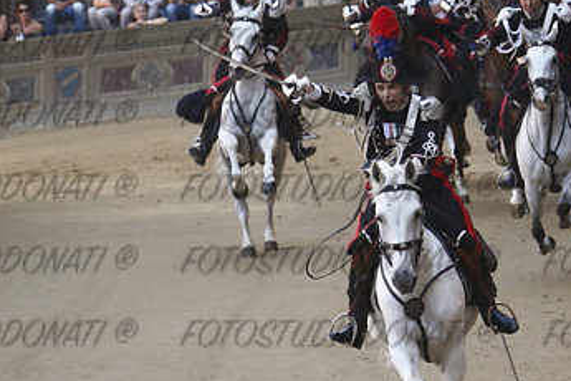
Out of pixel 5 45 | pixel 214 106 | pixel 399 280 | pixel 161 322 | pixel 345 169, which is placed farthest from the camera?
pixel 5 45

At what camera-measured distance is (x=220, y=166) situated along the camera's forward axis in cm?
1958

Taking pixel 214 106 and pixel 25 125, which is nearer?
pixel 214 106

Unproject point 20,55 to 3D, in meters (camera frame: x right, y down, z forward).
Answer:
(-4.64, -2.36, 30.71)

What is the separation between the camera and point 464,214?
11.4 m

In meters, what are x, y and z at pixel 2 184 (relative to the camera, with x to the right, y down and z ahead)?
(-4.17, -0.08, 25.79)

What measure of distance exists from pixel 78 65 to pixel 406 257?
21606mm

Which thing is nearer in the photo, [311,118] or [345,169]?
[345,169]

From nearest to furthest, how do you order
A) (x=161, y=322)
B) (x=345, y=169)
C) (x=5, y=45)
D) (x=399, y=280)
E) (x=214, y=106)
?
(x=399, y=280) → (x=161, y=322) → (x=214, y=106) → (x=345, y=169) → (x=5, y=45)

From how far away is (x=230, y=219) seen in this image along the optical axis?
21.9 meters

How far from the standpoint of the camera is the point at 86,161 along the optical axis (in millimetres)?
27504

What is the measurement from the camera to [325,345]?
15.4 meters

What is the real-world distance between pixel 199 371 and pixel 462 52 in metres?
8.36

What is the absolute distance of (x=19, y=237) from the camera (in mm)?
21169

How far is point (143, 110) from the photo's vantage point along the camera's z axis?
31.5 m

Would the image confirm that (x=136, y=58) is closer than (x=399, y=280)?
No

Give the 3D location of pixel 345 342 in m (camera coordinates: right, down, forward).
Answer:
(0.39, 0.99, 11.31)

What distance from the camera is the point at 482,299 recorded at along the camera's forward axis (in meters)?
11.1

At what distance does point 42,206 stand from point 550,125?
28.7 feet

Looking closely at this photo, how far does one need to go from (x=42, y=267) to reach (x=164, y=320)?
3255mm

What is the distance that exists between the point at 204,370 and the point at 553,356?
297cm

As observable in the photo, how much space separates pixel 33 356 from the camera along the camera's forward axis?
15402 mm

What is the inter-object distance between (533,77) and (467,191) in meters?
6.39
